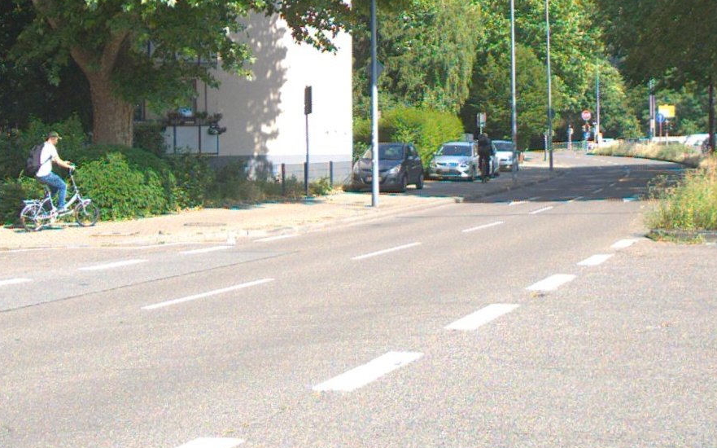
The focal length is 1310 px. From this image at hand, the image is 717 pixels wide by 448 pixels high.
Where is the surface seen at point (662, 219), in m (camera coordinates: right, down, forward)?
(4.73, -0.08, 21.10)

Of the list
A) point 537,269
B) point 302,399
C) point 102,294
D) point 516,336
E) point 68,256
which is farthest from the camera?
point 68,256

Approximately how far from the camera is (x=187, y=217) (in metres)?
27.2

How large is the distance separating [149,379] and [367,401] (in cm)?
166

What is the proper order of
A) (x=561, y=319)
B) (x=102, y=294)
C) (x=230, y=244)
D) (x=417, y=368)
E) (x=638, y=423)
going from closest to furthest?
1. (x=638, y=423)
2. (x=417, y=368)
3. (x=561, y=319)
4. (x=102, y=294)
5. (x=230, y=244)

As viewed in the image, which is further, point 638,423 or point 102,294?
point 102,294

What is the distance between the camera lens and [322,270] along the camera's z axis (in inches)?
638

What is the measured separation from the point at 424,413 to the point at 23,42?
24.2 metres

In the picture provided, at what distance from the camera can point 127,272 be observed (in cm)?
1654

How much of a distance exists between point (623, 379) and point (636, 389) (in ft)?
1.32

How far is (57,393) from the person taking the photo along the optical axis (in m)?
8.17

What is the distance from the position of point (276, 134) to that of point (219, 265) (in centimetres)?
2638

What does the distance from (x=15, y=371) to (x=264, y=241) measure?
538 inches

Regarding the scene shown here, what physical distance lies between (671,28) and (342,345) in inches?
1383

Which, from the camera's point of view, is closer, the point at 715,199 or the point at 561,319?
the point at 561,319

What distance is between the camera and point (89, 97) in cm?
3268

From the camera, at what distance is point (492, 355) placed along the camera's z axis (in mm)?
9412

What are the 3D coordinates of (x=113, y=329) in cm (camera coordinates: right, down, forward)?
(-208, 86, 1115)

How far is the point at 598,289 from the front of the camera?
44.0ft

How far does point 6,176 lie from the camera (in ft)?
95.3

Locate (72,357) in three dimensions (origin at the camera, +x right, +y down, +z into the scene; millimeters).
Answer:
(-2072, 930, 9508)

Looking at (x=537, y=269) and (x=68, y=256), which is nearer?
(x=537, y=269)

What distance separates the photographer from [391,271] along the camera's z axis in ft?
52.3
